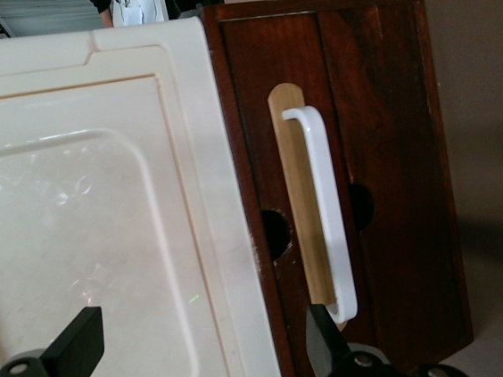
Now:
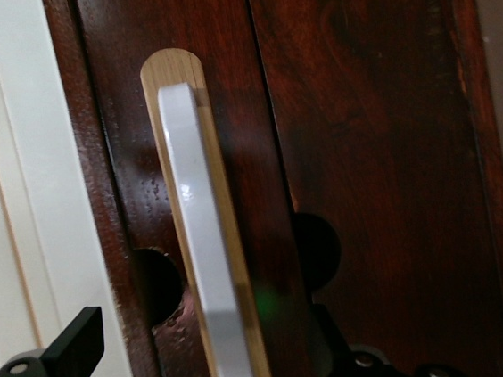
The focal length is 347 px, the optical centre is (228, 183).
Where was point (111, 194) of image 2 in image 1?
[250, 175]
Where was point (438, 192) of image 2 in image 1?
[419, 168]
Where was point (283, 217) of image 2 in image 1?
[346, 185]
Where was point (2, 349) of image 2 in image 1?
[176, 287]
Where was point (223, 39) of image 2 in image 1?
[313, 78]
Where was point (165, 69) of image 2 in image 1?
[283, 96]
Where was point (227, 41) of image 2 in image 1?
[315, 79]
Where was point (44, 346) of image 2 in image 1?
[205, 282]
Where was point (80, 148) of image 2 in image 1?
[232, 145]
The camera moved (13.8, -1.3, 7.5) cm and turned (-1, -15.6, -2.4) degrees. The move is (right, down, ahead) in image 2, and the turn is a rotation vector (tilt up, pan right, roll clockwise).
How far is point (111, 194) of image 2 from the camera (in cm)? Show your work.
Match in image 1: (250, 175)
Lens distortion: small
With the camera's turn undone = (250, 175) rotated by (1, 15.6, 2.4) degrees = (350, 171)
Parallax in x = 350 - 111 = 239 px
Pixels from centre = 350 - 228 = 122 px
Depth = (focal length * move right - pixels from centre * move ahead) / parallax = (347 * 13.8 - 122 * 7.5) / 239 = (4788.6 - 915) / 239 = 3873.6 / 239 = 16.2 cm
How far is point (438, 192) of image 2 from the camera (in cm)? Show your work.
Match in image 1: (419, 168)
Lens distortion: small
With the camera's turn undone = (419, 168) rotated by (1, 15.6, 2.4) degrees = (569, 170)
Parallax in x = 569 - 438 = 131 px
Pixels from centre = 569 - 228 = 341 px
Depth = (focal length * move right - pixels from centre * move ahead) / parallax = (347 * 13.8 - 341 * 7.5) / 131 = (4788.6 - 2557.5) / 131 = 2231.1 / 131 = 17.0 cm
